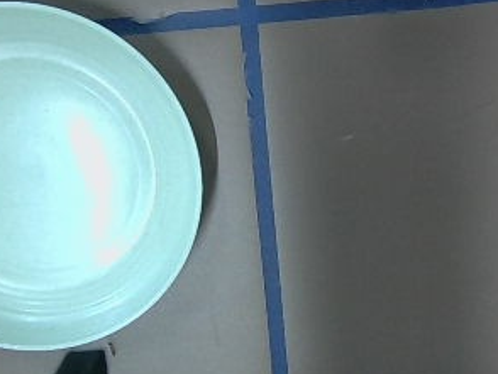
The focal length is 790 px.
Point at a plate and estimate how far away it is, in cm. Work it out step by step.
Position in the image: (21, 156)
Edges: (22, 4), (22, 347)
Size in pixels = 347 - 4 = 343 px
True size ~ 19.4 cm
Distance = focal length * true size / size in pixels = 790 * 19.4 / 343 = 44.7 cm
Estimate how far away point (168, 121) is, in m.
0.434
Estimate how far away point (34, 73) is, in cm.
43.6
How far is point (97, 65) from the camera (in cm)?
43.1
